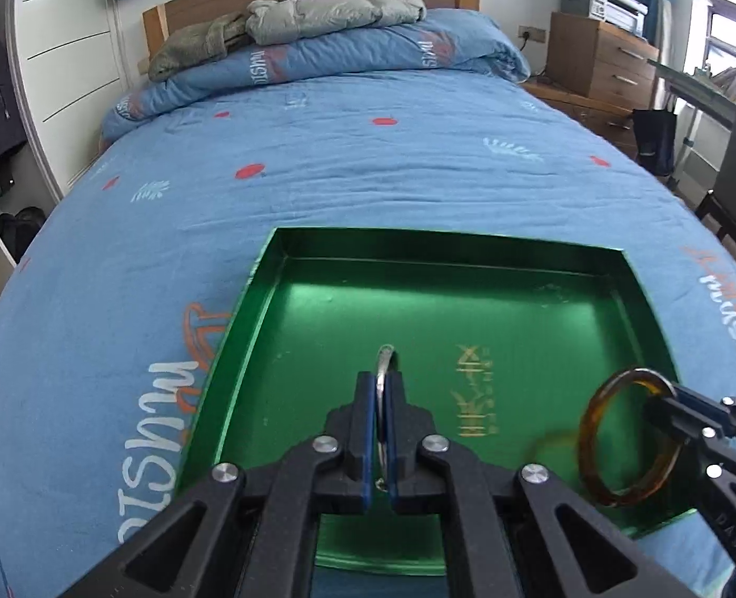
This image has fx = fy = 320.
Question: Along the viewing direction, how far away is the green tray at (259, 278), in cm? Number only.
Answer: 22.3

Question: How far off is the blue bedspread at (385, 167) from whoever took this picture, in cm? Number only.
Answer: 37.8

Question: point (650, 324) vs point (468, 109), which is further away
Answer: point (468, 109)

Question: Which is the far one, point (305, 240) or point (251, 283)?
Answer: point (305, 240)

